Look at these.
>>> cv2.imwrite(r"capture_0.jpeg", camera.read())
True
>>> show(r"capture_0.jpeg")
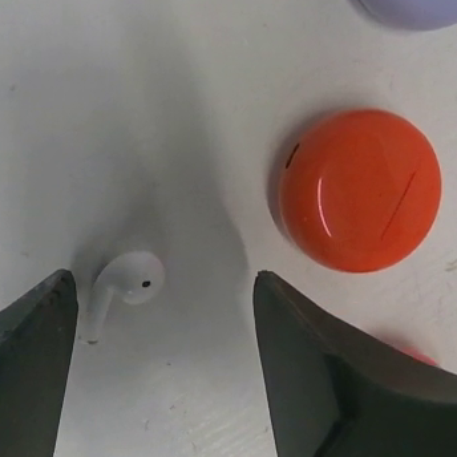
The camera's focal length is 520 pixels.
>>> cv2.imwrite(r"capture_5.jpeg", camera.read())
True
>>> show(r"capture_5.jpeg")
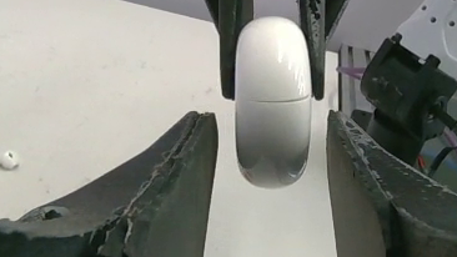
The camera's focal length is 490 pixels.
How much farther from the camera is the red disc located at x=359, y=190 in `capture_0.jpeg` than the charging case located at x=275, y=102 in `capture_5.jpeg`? 0.9 inches
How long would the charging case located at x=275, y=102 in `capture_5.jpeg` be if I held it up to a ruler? 1.8 inches
